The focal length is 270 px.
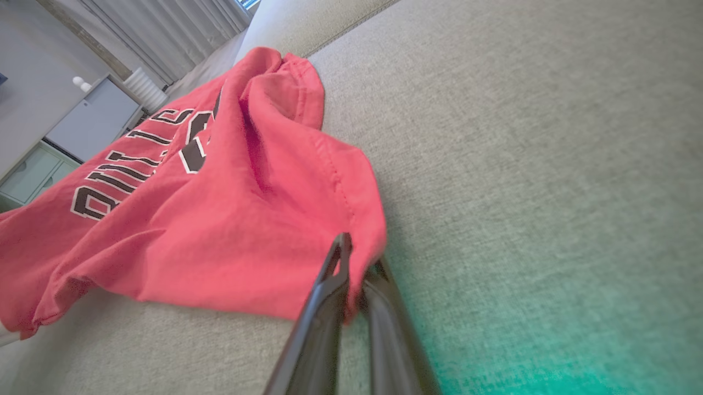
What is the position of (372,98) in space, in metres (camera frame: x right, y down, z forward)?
(0.012, -0.071, 0.157)

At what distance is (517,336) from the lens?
0.234ft

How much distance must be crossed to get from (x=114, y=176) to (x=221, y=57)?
3100 millimetres

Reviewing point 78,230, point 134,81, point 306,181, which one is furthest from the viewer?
point 134,81

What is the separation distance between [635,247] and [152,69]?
14.061 ft

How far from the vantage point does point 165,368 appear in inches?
4.75

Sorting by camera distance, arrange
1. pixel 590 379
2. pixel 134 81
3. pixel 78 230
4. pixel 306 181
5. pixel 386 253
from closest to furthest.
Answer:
pixel 590 379 < pixel 386 253 < pixel 306 181 < pixel 78 230 < pixel 134 81

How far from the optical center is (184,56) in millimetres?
3075

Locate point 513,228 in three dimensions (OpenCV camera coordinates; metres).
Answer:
(0.051, 0.003, 0.085)

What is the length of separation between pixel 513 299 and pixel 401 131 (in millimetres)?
87

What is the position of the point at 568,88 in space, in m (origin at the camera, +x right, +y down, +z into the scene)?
(0.084, -0.051, 0.102)

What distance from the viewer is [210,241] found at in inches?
5.01

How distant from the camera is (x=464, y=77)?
13.1 cm

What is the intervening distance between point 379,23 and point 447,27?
9.3cm

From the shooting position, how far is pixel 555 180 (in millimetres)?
86

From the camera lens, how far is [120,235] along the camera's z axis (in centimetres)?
16.8

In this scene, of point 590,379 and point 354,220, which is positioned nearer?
point 590,379

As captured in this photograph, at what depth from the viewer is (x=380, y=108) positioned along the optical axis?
0.15 m

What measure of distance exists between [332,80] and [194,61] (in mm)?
3885

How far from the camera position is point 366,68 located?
182mm

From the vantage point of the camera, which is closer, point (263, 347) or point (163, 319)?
point (263, 347)

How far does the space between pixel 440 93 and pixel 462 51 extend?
0.04 m

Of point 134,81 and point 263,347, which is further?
point 134,81
